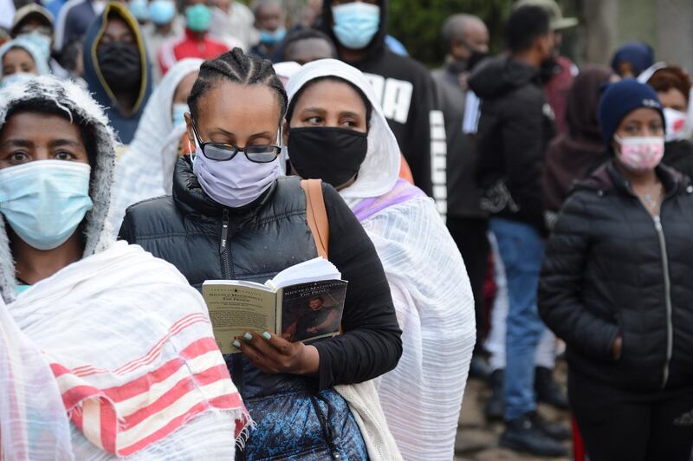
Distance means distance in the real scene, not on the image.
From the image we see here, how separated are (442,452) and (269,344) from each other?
46.3 inches

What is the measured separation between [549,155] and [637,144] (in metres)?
2.01

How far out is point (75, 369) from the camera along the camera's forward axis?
7.18 feet

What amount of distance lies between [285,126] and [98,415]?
62.1 inches

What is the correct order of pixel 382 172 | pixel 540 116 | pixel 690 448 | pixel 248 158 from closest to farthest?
1. pixel 248 158
2. pixel 382 172
3. pixel 690 448
4. pixel 540 116

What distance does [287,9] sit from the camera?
46.4 ft

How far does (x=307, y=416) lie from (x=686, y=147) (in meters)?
3.67

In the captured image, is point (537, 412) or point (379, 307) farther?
point (537, 412)

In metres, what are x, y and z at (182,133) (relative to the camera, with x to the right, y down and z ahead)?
(-0.74, -0.43, 4.39)

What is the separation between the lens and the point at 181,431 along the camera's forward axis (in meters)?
2.22

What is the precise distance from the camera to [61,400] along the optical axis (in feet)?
6.95

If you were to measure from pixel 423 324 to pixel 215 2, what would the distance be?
7.46 meters

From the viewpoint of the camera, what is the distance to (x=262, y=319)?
7.90 ft

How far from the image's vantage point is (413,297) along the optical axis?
3336mm

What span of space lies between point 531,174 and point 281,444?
409 cm

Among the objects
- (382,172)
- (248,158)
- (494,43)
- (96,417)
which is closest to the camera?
(96,417)

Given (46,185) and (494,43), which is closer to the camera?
(46,185)

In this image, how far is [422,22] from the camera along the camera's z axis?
1204cm

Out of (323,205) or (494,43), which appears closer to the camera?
(323,205)

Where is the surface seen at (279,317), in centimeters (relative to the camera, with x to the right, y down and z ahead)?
(-17, 21, 241)

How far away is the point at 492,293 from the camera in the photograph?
7961mm

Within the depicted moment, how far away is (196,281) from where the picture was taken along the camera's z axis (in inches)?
99.6

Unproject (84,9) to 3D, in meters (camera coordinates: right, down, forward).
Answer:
(-2.44, -2.06, 9.12)
